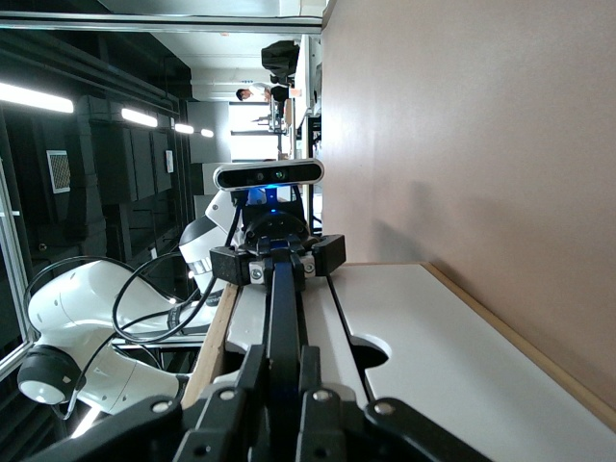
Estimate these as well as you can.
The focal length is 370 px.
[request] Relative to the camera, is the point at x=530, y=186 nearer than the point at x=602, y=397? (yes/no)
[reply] no
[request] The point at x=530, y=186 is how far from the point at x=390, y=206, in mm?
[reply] 310 millimeters
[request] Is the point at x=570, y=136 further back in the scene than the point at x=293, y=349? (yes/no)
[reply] yes
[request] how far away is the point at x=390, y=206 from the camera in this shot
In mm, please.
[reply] 545 millimeters
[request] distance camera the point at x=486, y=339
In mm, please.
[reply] 221 millimeters
